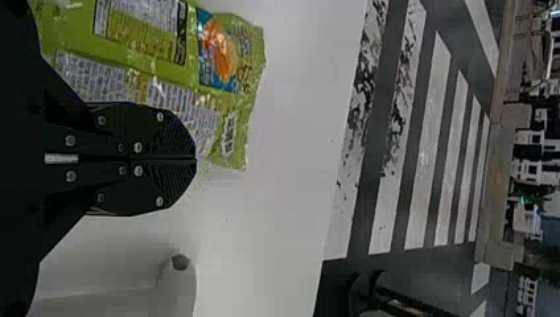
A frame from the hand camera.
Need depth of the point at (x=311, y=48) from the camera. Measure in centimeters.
around 42.9 centimeters
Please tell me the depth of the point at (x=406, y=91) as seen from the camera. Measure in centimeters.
around 250.5 centimeters
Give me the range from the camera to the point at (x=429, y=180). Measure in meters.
around 3.141 meters
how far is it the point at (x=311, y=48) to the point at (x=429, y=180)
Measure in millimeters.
around 3156 millimeters
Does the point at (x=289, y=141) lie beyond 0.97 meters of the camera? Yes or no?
no
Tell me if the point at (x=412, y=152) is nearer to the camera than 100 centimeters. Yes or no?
no
